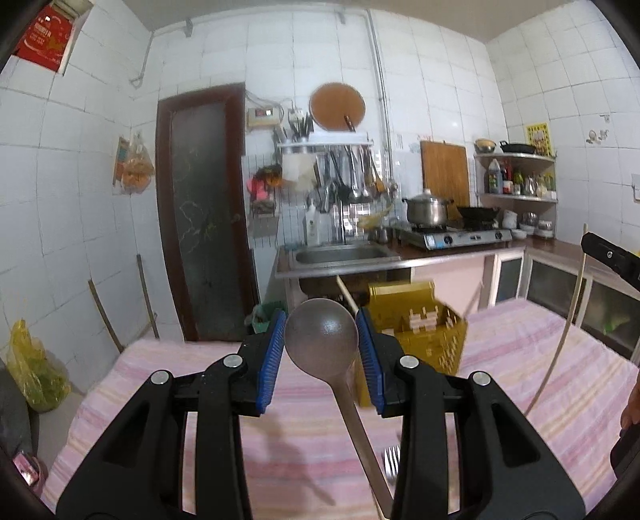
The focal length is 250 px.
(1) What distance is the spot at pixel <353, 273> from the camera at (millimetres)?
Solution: Around 1115 millimetres.
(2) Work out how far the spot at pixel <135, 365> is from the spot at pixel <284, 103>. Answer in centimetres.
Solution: It's about 156.4 centimetres.
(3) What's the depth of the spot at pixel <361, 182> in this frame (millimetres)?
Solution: It's 1465 millimetres away.
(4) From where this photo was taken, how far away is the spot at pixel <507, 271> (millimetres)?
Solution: Maybe 1191 millimetres.
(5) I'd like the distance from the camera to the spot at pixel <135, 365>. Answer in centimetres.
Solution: Depth: 36.2 centimetres.
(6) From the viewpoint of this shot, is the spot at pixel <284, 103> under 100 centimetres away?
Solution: no
